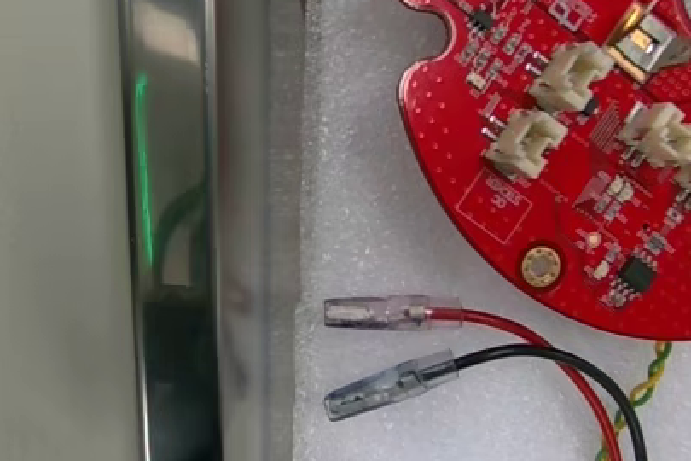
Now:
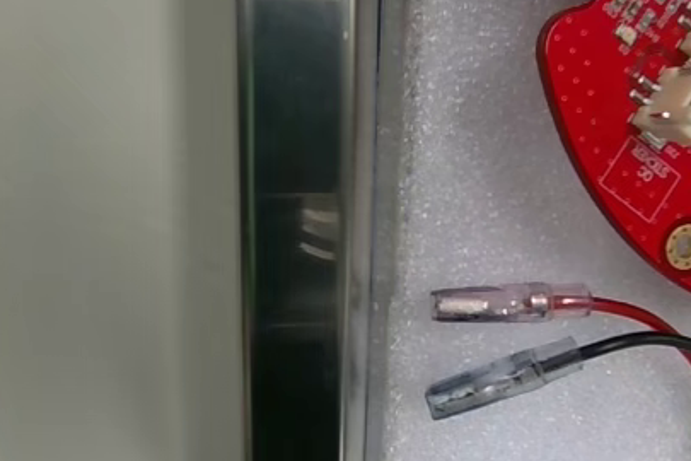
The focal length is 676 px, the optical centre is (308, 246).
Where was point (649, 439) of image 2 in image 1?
[540, 443]
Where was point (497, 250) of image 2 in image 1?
[390, 265]
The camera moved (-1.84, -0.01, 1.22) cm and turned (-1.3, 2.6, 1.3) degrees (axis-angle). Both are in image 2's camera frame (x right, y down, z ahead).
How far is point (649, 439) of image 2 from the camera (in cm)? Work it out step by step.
In image 1: (540, 443)
Lens distortion: small
Without the rotation = (540, 443) rotated by (1.3, -2.6, -1.3) degrees = (509, 419)
Disparity in x = 509 - 649 = -140 px
Pixels from centre = 509 - 308 = 201 px
Depth = (focal length * move right - pixels from centre * move ahead) / disparity = (676 * (-1.84) - 201 * 1.22) / (-140) = (-1243.84 - 245.22) / (-140) = -1489.06 / (-140) = 10.6 cm
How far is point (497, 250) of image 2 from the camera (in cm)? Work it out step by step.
In image 1: (390, 265)
Lens distortion: small
Without the rotation = (390, 265) rotated by (1.3, -2.6, -1.3) degrees = (359, 248)
Disparity in x = 359 - 497 = -138 px
Pixels from centre = 359 - 308 = 51 px
Depth = (focal length * move right - pixels from centre * move ahead) / disparity = (676 * (-1.84) - 51 * 1.22) / (-138) = (-1243.84 - 62.22) / (-138) = -1306.06 / (-138) = 9.5 cm
